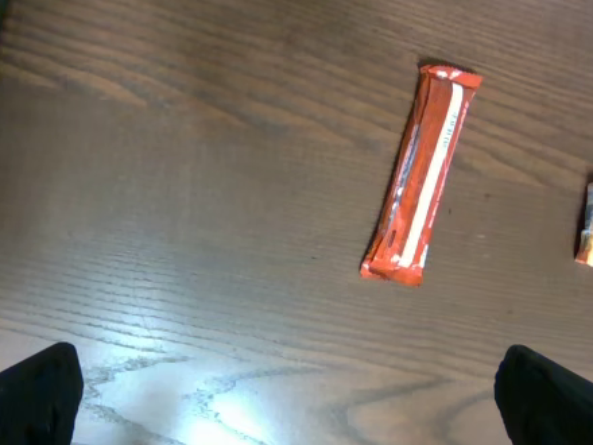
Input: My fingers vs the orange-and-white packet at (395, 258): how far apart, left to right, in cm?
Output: Roughly 8.8 cm right for the orange-and-white packet at (395, 258).
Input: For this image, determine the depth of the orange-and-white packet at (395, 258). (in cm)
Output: 34.9 cm, roughly.
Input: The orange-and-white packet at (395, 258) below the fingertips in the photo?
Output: No.
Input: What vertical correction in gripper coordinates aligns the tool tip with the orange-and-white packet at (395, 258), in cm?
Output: The TCP, moving up or down in the tool frame to center on the orange-and-white packet at (395, 258), needs to go 11.3 cm down.
